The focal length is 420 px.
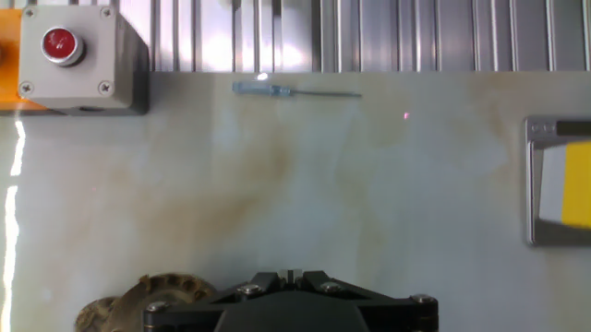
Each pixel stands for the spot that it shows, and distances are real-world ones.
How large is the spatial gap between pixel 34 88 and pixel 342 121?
26.3cm

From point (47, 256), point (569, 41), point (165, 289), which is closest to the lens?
point (165, 289)

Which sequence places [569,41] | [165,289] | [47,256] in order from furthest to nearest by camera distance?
[569,41] > [47,256] > [165,289]

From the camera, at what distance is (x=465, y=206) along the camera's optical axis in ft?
1.352

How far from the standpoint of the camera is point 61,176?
398mm

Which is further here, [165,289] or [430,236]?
[430,236]

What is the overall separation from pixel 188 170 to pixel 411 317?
0.321 metres

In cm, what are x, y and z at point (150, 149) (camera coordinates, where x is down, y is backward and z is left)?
(-1.2, -40.3, 14.3)

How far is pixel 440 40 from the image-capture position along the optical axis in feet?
1.392

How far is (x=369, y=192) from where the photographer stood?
16.11 inches

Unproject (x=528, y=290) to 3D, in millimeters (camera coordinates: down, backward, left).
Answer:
(125, -408, -224)

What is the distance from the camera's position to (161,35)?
41.3 cm

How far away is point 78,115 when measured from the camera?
0.399 meters

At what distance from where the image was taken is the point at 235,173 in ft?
1.330

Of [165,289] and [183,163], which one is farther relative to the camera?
[183,163]

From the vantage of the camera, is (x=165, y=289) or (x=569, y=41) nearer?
(x=165, y=289)

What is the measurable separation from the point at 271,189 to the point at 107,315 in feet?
0.576

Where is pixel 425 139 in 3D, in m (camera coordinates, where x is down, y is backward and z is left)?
(-0.023, -0.415, -0.126)

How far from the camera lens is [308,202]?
15.99 inches

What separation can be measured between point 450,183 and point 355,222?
10.2 centimetres

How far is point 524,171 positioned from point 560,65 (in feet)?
0.383

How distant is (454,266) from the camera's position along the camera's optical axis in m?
0.407

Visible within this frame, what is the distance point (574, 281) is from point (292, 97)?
1.090 ft
